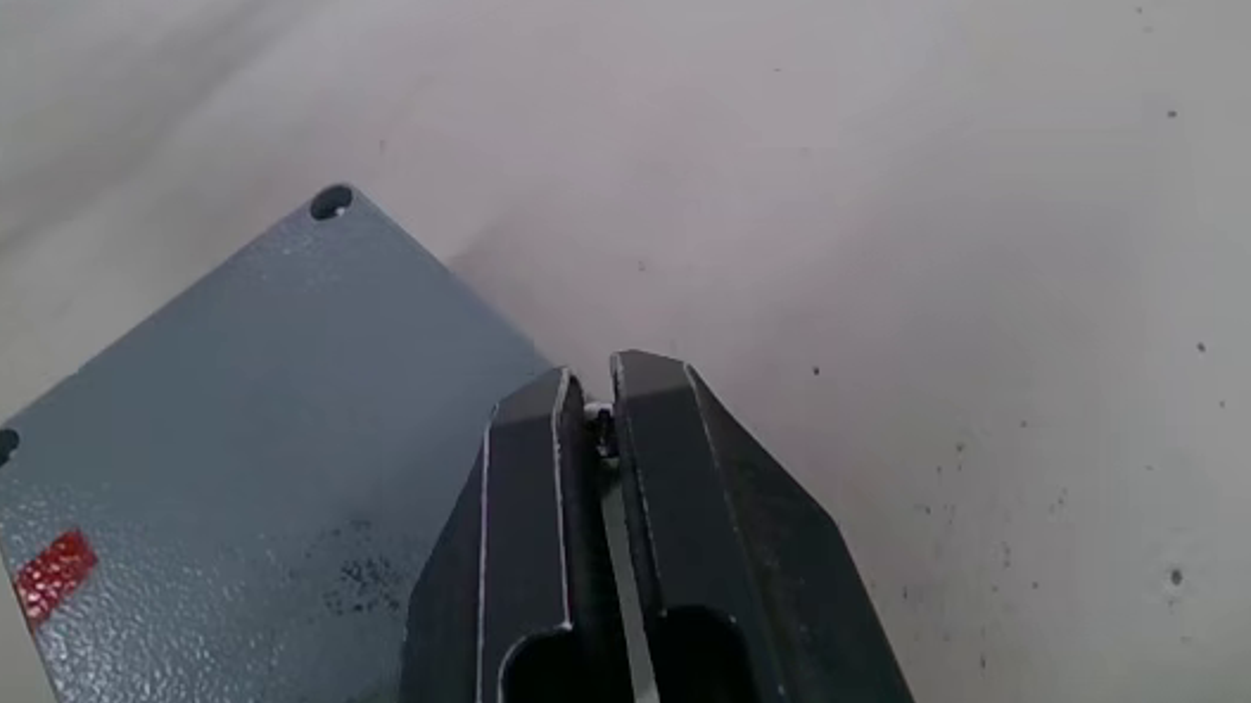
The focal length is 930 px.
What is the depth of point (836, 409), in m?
0.160
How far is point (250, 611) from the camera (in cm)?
10.3
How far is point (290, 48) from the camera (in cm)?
26.0
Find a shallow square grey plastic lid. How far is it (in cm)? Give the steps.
Location: (257, 461)
Edge pixels: (48, 674), (516, 333)
Size in the image = sqrt((516 - 48)^2 + (674 - 333)^2) = 579 px
Real size: about 6.8 cm
Distance from the camera = focal length * real size / size in the image = 930 * 6.8 / 579 = 10.9 cm
